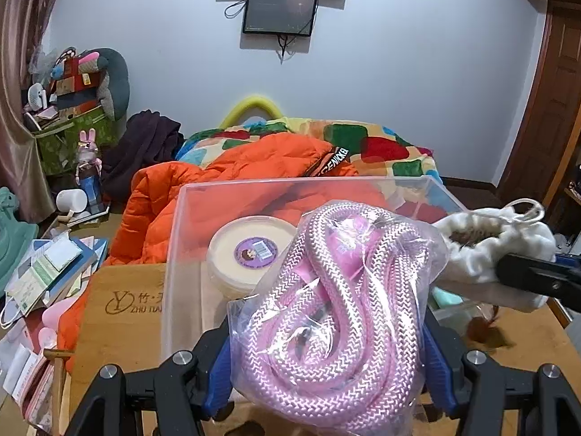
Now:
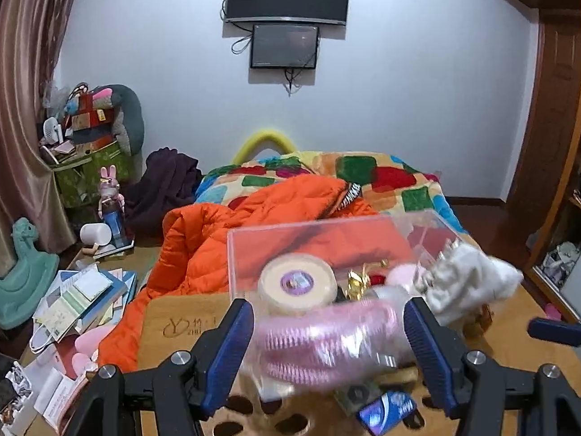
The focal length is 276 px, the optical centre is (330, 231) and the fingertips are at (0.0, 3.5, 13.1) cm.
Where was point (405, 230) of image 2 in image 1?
[395, 202]
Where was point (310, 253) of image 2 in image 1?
[280, 218]
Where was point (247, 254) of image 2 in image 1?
[205, 215]
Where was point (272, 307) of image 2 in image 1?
[219, 280]
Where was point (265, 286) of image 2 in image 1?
[214, 254]
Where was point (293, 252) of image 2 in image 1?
[259, 215]
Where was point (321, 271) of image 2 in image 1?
[290, 239]
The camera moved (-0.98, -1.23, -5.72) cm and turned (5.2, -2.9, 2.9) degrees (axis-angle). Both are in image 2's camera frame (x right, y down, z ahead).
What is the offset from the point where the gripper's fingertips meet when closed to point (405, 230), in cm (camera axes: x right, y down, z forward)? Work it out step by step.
Match in image 1: (395, 202)
Lens distortion: small
With the camera's turn undone = (395, 202) rotated by (-5.2, 2.9, -2.9) degrees = (409, 223)
Disparity in y = 223 - 230 = -7 px, too small to triangulate
Depth by eye ≈ 34.7 cm
Right of the camera ≈ 9.7 cm
Down from the camera ≈ -0.2 cm
From the fingertips = (right, down, depth) - fingertips = (9.7, -0.2, 34.7) - (0.0, 3.5, 13.1) = (9.7, -3.7, 21.6) cm
Between the fingers? no
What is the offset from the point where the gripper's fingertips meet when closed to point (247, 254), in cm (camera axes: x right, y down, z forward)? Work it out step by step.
Match in image 1: (205, 215)
Lens distortion: too large to triangulate
Depth by eye ≈ 28.8 cm
Right of the camera ≈ -9.0 cm
Down from the camera ≈ 2.5 cm
From the fingertips = (right, down, depth) - fingertips = (-9.0, 2.5, 28.8) - (0.0, 3.5, 13.1) = (-9.0, -1.0, 15.7) cm
Between the fingers? no
